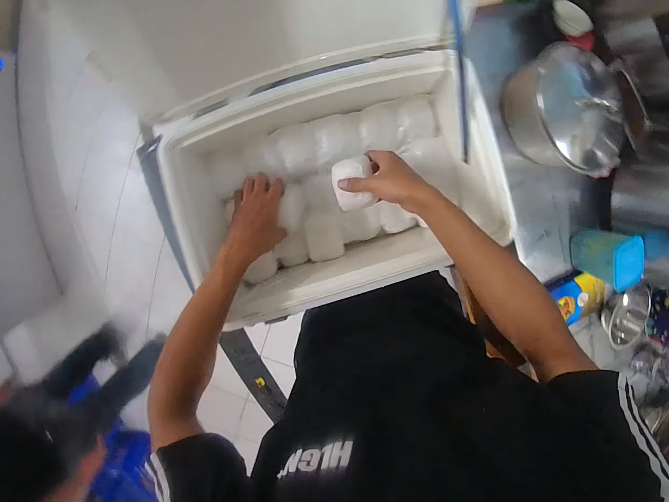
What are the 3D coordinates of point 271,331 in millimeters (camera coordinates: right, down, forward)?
(-299, 373, 1506)

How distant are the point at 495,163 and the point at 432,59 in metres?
0.185

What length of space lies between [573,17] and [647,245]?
501 mm

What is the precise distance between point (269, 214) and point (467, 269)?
302 millimetres

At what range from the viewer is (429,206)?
0.407 m

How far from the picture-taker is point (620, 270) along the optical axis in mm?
437

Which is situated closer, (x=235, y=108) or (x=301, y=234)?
(x=235, y=108)

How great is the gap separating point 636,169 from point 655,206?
0.291ft

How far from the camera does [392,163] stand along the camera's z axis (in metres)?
0.443

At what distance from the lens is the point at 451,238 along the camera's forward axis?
1.319 feet

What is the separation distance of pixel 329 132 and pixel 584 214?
0.573m

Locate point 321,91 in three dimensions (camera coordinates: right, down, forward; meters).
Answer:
(-0.024, -0.231, 0.445)

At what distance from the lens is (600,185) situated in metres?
0.559

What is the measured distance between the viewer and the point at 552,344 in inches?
11.65

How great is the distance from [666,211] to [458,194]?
1.536 ft

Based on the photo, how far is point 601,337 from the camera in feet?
2.081

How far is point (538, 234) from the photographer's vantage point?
575mm

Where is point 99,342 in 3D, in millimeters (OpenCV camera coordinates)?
(-1285, 490, 1419)

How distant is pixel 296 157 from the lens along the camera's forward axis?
0.562 m
